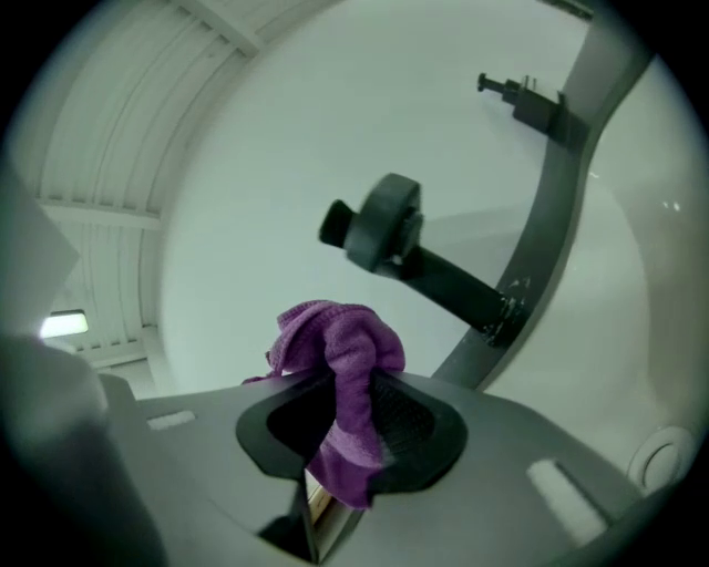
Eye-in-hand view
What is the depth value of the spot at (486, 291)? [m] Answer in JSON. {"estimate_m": 0.129}
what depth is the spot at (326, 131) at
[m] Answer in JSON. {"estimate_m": 0.271}
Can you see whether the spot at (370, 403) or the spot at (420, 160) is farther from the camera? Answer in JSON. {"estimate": "spot at (420, 160)"}
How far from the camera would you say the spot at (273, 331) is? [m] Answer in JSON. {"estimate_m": 0.336}
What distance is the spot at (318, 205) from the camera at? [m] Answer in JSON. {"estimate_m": 0.279}
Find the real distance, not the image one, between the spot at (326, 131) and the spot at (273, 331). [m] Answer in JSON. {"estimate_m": 0.439}
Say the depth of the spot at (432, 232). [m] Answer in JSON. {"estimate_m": 0.215}
